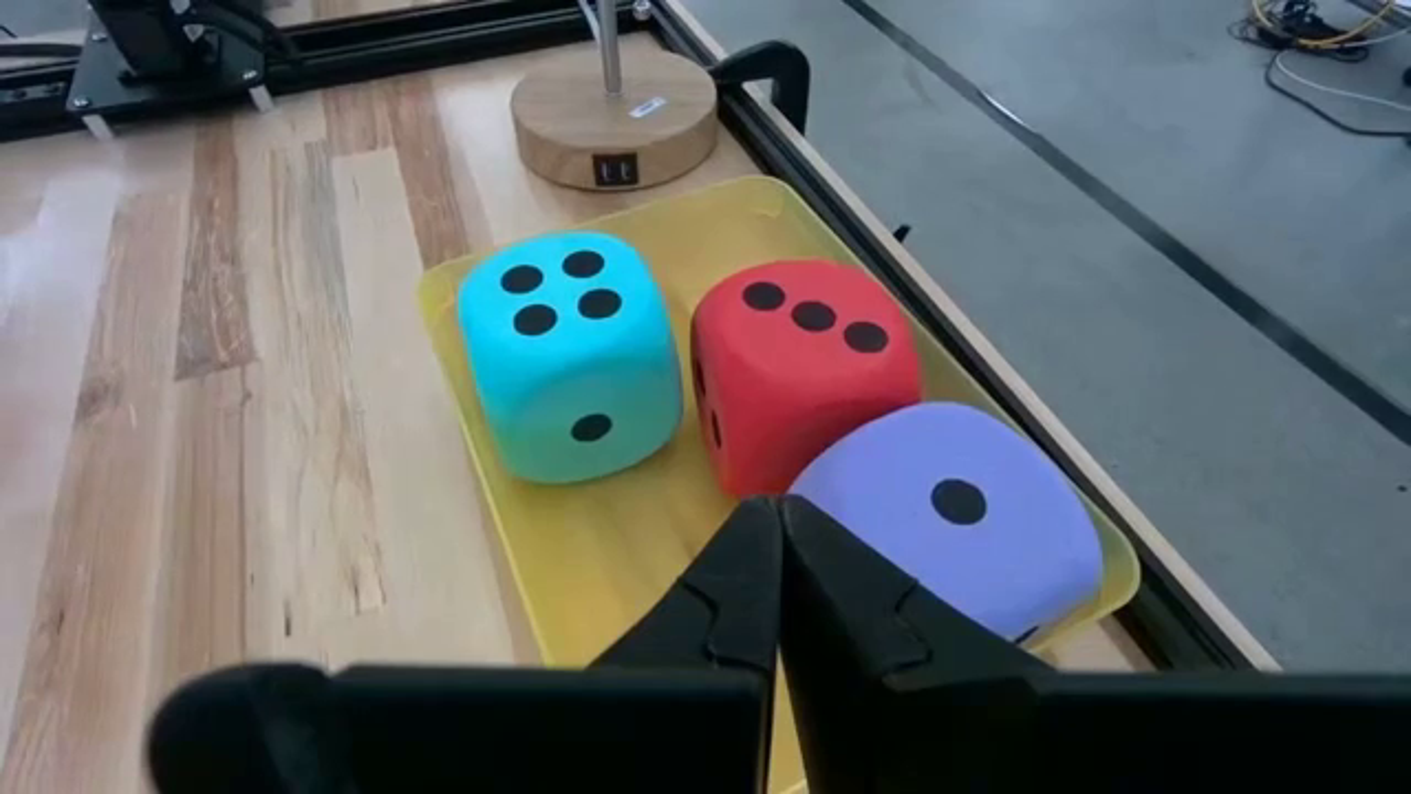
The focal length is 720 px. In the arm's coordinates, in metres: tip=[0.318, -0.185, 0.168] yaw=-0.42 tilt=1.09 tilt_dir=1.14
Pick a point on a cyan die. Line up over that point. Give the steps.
Cyan die: pixel (561, 351)
Spot straight below the gripper: below the picture
Error right in the picture ≈ -0.065 m
Error up in the picture ≈ 0.132 m
Picture right, in the arm's axes = (cos(yaw), sin(yaw)) = (cos(-0.42), sin(-0.42)) = (0.913, -0.408)
Picture up, in the arm's axes = (-sin(yaw), cos(yaw)) = (0.408, 0.913)
Move = error right × picture right + error up × picture up = -0.065 × (0.913, -0.408) + 0.132 × (0.408, 0.913) = (-0.005, 0.147) m
Target = tip + move = (0.318, -0.185) + (-0.005, 0.147) = (0.313, -0.038) m
Distance to move = √((-0.005)² + 0.147²) = 0.147 m
Lined up already (within 0.02 m)? 0.147 ≥ 0.02, so no
